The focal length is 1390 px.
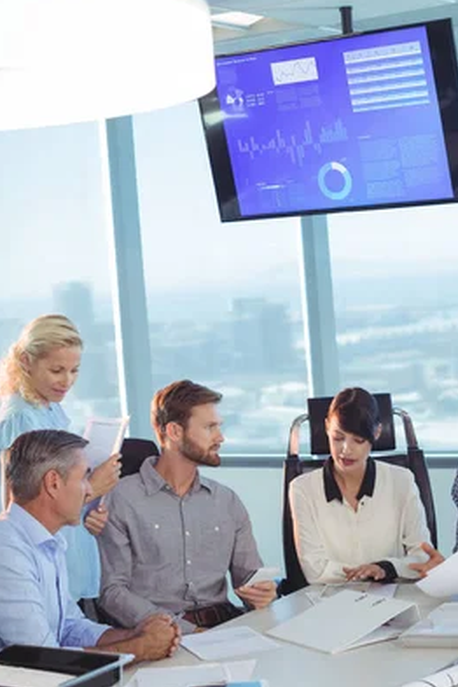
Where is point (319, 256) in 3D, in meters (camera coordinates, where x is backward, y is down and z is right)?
(-7.82, -0.49, 0.51)

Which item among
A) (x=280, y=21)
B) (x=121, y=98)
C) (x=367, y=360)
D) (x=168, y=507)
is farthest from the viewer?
(x=367, y=360)

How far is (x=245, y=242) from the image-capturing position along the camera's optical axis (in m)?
8.03

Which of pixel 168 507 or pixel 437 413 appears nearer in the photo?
pixel 168 507

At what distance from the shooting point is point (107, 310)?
840cm

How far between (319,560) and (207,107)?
2127 millimetres

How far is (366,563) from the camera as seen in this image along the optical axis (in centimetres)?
444

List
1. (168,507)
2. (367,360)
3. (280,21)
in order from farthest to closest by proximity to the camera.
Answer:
1. (367,360)
2. (280,21)
3. (168,507)

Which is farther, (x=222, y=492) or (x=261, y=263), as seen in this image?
(x=261, y=263)

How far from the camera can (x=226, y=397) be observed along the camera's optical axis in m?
8.14

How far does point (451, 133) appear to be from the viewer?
5.23 m

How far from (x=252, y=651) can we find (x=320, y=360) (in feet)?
14.0

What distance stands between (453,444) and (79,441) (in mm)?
4158

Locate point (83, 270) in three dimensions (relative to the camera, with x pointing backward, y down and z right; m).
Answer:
(-8.43, -0.45, -0.89)

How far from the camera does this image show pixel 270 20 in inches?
260

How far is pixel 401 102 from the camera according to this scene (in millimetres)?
5303

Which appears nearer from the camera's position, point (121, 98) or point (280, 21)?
point (121, 98)

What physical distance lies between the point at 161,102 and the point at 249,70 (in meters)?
3.16

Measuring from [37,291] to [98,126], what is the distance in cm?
111

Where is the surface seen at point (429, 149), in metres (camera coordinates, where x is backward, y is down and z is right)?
(-5.32, -0.75, 0.77)

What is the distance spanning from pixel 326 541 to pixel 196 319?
3.72 metres

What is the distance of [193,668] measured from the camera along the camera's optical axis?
3434mm

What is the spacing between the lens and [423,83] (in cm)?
522
